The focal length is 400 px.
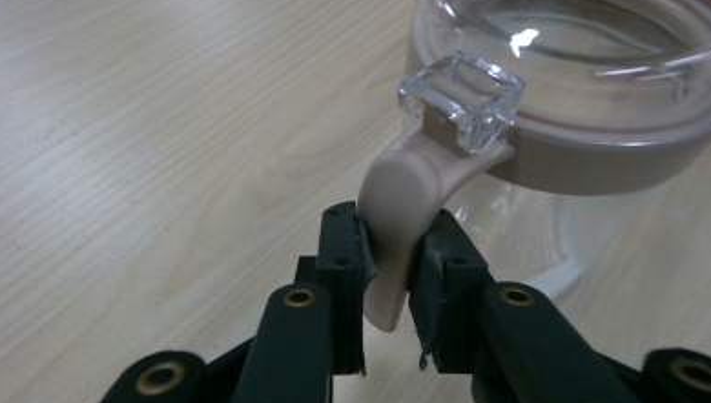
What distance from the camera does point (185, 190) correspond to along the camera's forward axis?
0.197 meters

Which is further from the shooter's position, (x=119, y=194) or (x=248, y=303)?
(x=119, y=194)

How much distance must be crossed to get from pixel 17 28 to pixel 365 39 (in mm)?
261

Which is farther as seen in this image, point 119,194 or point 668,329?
point 119,194

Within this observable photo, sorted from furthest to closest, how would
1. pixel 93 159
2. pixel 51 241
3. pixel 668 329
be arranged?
1. pixel 93 159
2. pixel 51 241
3. pixel 668 329

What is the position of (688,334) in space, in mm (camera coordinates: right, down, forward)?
(124, 50, 147)

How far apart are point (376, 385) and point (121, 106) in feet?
0.706

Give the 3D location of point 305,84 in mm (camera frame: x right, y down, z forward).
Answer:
(-31, -71, 241)

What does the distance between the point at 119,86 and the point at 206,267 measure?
0.152m

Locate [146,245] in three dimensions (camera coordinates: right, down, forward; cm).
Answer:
(-9.5, 2.0, 17.9)

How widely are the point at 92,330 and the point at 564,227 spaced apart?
0.671 ft

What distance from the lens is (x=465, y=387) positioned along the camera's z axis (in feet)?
0.460

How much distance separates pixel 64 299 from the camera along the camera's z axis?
6.48 inches

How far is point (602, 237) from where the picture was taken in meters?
0.173

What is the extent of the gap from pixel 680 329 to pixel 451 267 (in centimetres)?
13.1

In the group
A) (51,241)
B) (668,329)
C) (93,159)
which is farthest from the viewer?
(93,159)

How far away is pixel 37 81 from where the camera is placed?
0.254 meters

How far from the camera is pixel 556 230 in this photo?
0.176 meters

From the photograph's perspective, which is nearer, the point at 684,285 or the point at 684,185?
the point at 684,285

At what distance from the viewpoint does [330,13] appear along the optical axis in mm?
288

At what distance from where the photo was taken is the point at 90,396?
14.2 centimetres

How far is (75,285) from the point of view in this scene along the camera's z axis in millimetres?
168

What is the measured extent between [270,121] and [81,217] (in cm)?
10.6
